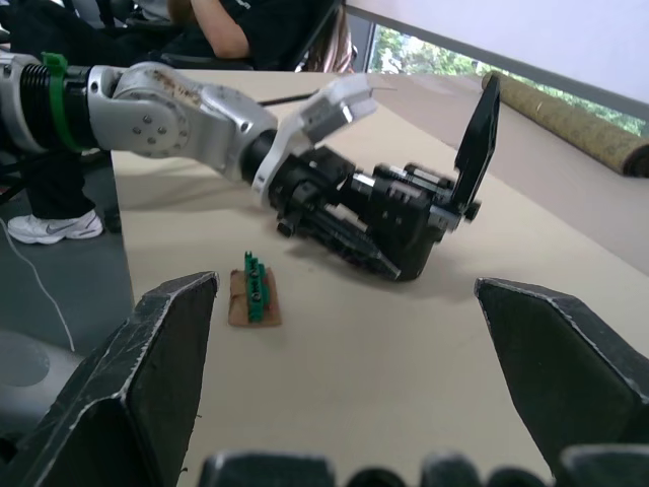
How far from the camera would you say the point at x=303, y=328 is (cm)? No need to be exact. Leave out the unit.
23
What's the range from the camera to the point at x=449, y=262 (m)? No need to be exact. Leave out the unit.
0.30
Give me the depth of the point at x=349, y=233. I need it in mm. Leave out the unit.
269
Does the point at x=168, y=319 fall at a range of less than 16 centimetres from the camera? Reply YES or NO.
YES
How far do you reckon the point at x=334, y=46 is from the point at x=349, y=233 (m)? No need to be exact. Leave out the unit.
1.30
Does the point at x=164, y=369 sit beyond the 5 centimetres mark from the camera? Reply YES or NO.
YES
